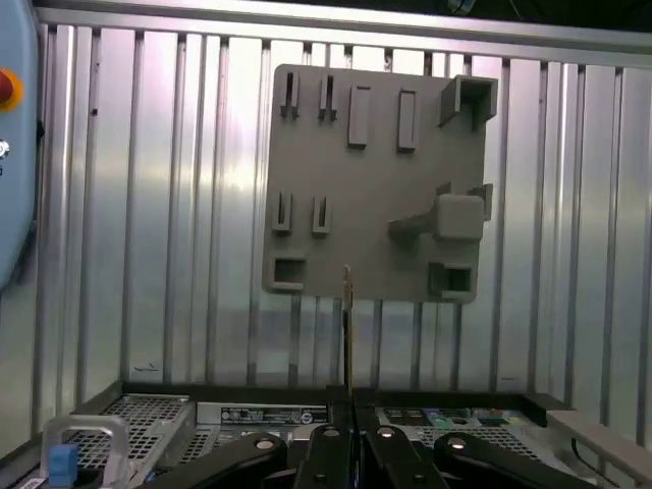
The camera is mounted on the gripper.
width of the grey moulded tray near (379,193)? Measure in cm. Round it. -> 20 centimetres
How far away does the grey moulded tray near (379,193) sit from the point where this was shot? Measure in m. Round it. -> 0.38 metres
